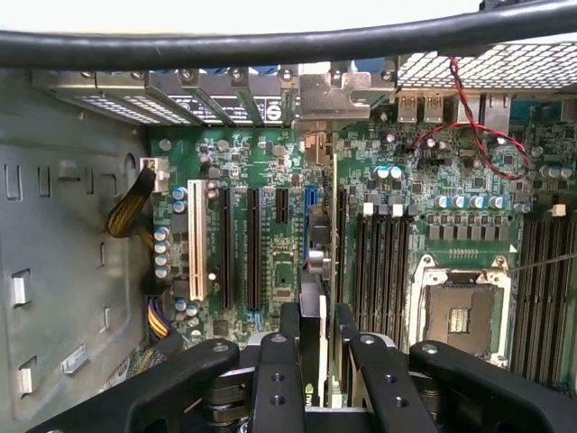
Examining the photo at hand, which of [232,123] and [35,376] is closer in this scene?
[35,376]

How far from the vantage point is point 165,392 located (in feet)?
0.28

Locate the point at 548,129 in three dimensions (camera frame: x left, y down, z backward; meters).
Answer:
(-0.190, -0.066, -0.256)

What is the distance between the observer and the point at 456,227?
257 mm

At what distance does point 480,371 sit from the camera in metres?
0.09

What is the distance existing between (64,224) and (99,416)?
0.13 m

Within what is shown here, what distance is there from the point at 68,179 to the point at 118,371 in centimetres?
13.0

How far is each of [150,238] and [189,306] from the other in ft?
0.19

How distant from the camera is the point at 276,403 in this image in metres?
0.08

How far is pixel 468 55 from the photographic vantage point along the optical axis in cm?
12.5

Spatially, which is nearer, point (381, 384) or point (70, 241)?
point (381, 384)

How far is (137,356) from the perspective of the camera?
0.20 metres

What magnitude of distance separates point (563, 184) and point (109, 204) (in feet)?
1.04

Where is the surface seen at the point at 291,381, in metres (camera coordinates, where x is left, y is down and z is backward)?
(-0.001, 0.039, -0.087)

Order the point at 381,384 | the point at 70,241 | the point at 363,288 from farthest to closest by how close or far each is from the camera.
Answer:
the point at 363,288
the point at 70,241
the point at 381,384

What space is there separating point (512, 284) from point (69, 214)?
0.30 m

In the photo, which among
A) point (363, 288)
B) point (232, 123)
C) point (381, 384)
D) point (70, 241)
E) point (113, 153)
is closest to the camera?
point (381, 384)

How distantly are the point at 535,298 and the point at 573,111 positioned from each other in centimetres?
13.4

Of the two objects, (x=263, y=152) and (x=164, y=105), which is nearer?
(x=164, y=105)

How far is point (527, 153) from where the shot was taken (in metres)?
0.26

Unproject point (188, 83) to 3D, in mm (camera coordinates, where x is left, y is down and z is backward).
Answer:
(41, -56, -145)

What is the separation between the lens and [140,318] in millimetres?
255

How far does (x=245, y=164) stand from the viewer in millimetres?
257
